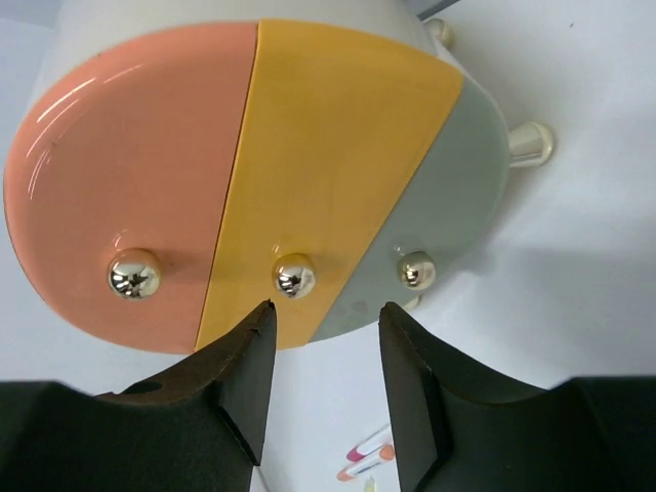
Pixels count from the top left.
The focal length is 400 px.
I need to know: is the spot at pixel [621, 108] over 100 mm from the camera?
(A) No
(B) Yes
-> B
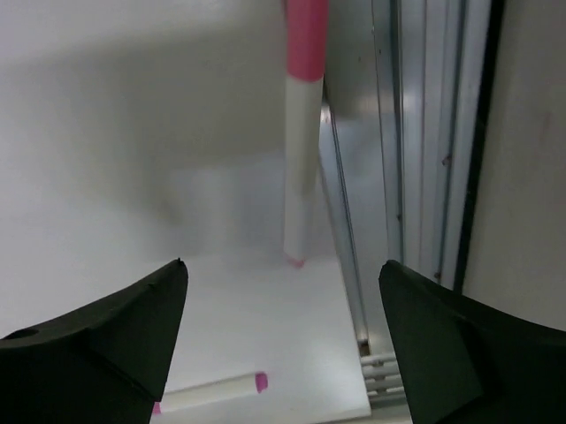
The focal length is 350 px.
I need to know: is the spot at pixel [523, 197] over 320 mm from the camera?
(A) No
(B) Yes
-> A
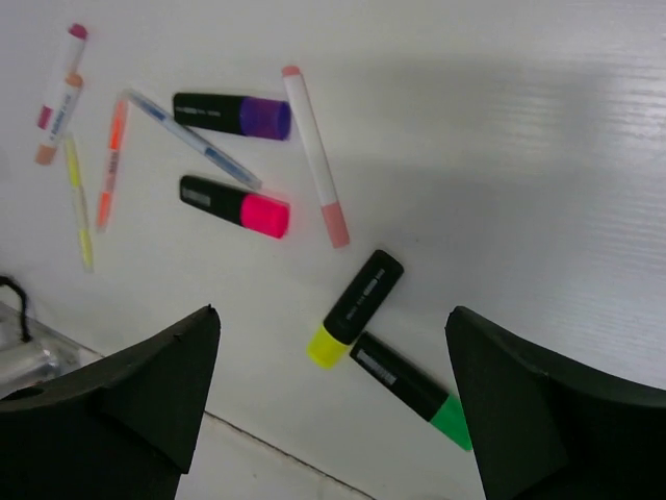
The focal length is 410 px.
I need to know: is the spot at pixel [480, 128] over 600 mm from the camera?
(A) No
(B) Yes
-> A
